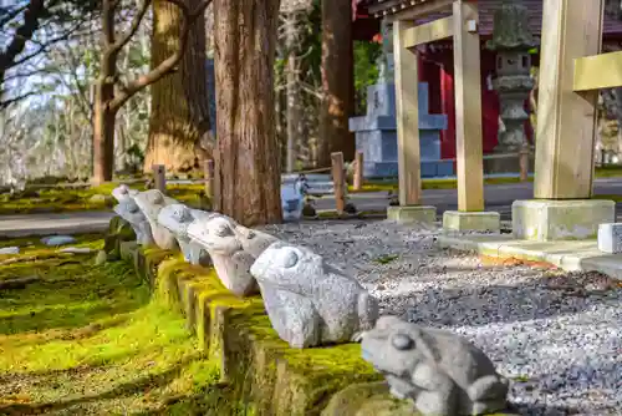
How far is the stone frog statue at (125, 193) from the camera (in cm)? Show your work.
Opposite edges: (113, 197), (137, 189)
Actual size ≈ 24.8 cm
Size in pixels = √((137 − 113)² + (197 − 189)²) = 25 px
Focal length ≈ 940 px
Depth = focal length × actual size / size in pixels = 940 × 24.8 / 25 = 932.5 cm
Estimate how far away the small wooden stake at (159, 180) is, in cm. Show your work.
Opposite edges: (163, 164), (163, 193)
Actual size ≈ 39.1 cm
Size in pixels = 193 − 164 = 29 px
Depth = focal length × actual size / size in pixels = 940 × 39.1 / 29 = 1267.4 cm
